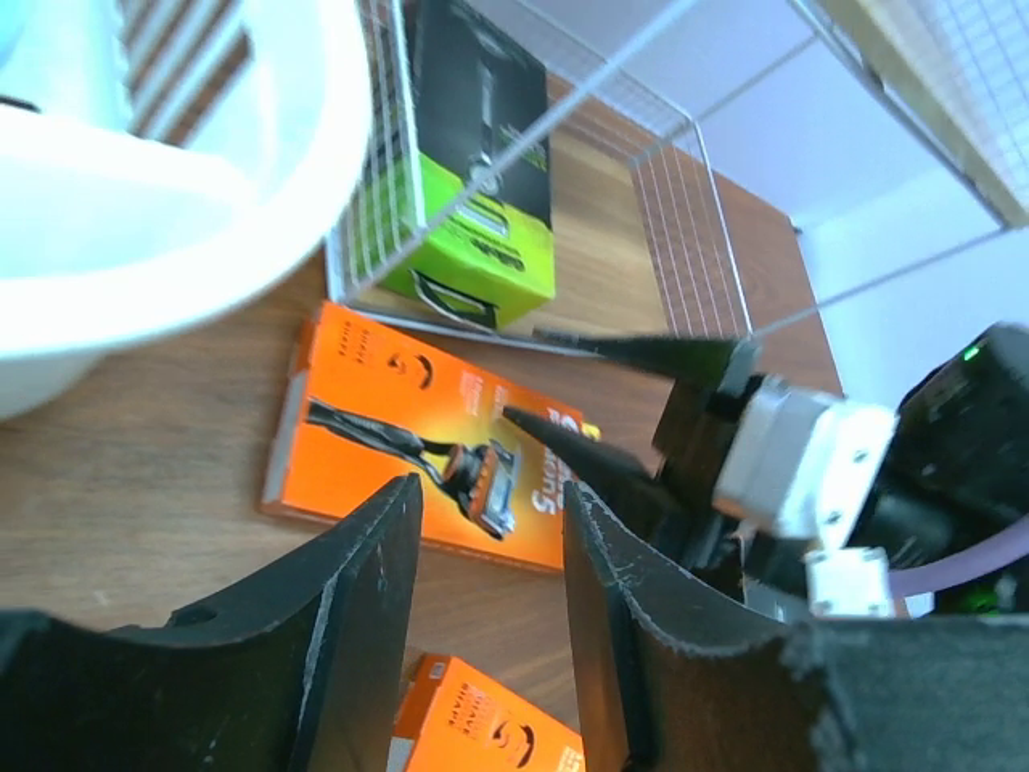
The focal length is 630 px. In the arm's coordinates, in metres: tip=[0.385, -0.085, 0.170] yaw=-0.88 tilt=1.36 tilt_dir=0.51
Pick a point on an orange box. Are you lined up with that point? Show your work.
Orange box: pixel (380, 406)
Where the gripper would land if it went straight down: (253, 580)
Gap right in the picture ≈ 0.036 m
Gap up in the picture ≈ 0.082 m
Picture right, in the arm's axes = (cos(yaw), sin(yaw)) = (cos(-0.88), sin(-0.88)) = (0.637, -0.771)
Picture up, in the arm's axes = (-sin(yaw), cos(yaw)) = (0.771, 0.637)
Move = gap right × picture right + gap up × picture up = 0.036 × (0.637, -0.771) + 0.082 × (0.771, 0.637) = (0.086, 0.024) m
Target = tip + move = (0.385, -0.085) + (0.086, 0.024) = (0.471, -0.061) m
Distance to move = √(0.086² + 0.024²) = 0.089 m
Lined up (within 0.02 m)? 0.089 ≥ 0.02, so no
